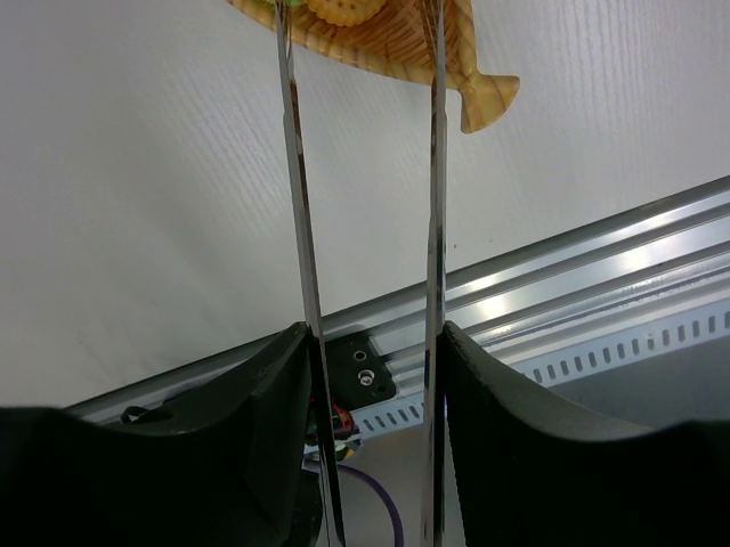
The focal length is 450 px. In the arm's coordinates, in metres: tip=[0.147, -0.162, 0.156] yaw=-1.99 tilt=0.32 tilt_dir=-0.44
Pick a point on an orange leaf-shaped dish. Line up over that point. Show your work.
Orange leaf-shaped dish: pixel (386, 46)
Where the gripper would land: (374, 180)
Error right in the image ≈ 0.006 m
Error up in the image ≈ 0.077 m
Image right, in the arm's axes = (cos(yaw), sin(yaw)) = (cos(-1.99), sin(-1.99)) = (-0.407, -0.913)
Image up, in the arm's axes = (-sin(yaw), cos(yaw)) = (0.913, -0.407)
Move = error right × image right + error up × image up = 0.006 × (-0.407, -0.913) + 0.077 × (0.913, -0.407) = (0.068, -0.037) m
New position = tip + move = (0.147, -0.162) + (0.068, -0.037) = (0.215, -0.199) m
Distance to move = √(0.068² + (-0.037)²) = 0.077 m
Lined up before moving (within 0.02 m)? 0.077 ≥ 0.02, so no
